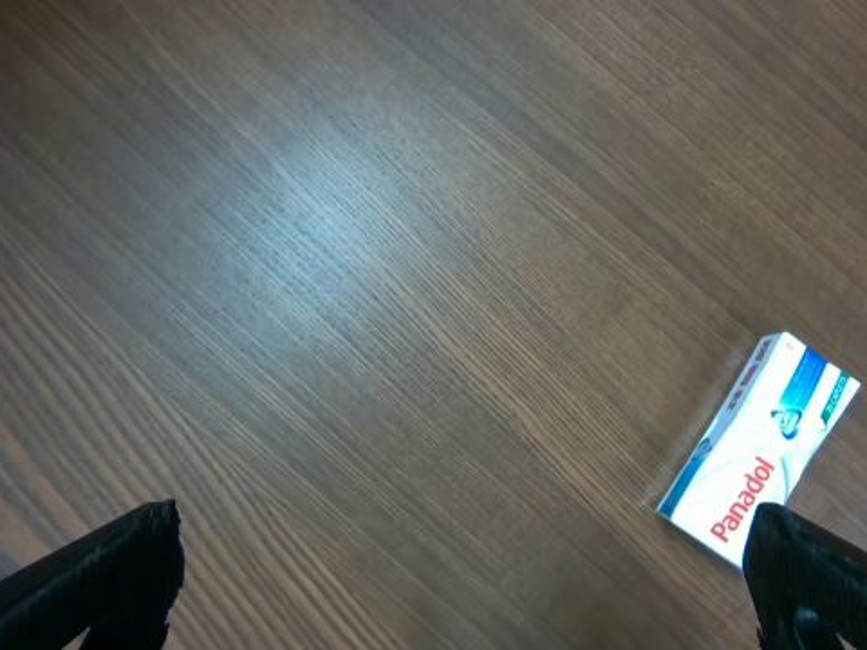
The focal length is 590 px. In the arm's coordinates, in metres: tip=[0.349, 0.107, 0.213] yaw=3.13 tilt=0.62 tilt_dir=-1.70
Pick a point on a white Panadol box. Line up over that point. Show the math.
White Panadol box: at (788, 398)
Where the gripper would land: (430, 452)
Offset right in the picture ≈ 0.189 m
Offset up in the picture ≈ 0.030 m
Picture right, in the arm's axes = (cos(yaw), sin(yaw)) = (cos(3.13), sin(3.13)) = (-1.000, 0.012)
Picture up, in the arm's axes = (-sin(yaw), cos(yaw)) = (-0.012, -1.000)
Move = offset right · picture right + offset up · picture up = 0.189 · (-1.000, 0.012) + 0.030 · (-0.012, -1.000) = (-0.189, -0.028) m
Goal = tip + move = (0.349, 0.107) + (-0.189, -0.028) = (0.160, 0.079) m
Distance to move = √((-0.189)² + (-0.028)²) = 0.191 m
Lined up before moving (within 0.02 m)? 0.191 ≥ 0.02, so no
